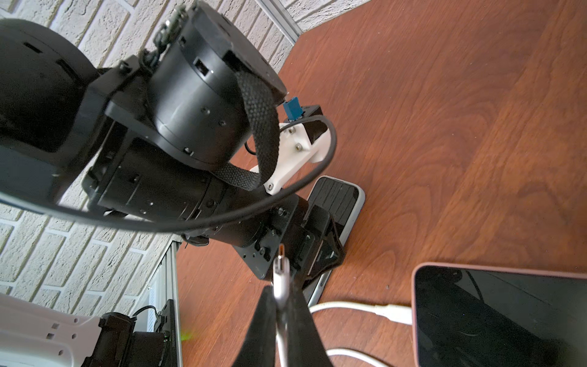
Query: Let me know the depth of the white connector seen at <393, 313>.
a: 2 centimetres
b: 4 centimetres
c: 16 centimetres
d: 8 centimetres
Result: c
Query: Let me know the depth of the spot at pixel <379, 132>.
a: 46 centimetres
b: 25 centimetres
Result: b
Query: Let me know the depth of the spot at pixel <169, 44>.
a: 6 centimetres
b: 2 centimetres
c: 4 centimetres
d: 10 centimetres
Result: d
Query: Let me know the depth of the spot at pixel <207, 282>.
a: 40 centimetres
b: 86 centimetres
c: 401 centimetres
d: 186 centimetres
Result: a
Query: Let me know the depth of the spot at pixel <463, 211>.
a: 16 centimetres
b: 8 centimetres
c: 4 centimetres
Result: a
Query: Let me know the depth of the spot at pixel <119, 180>.
a: 2 centimetres
b: 11 centimetres
c: 1 centimetre
d: 5 centimetres
Result: b
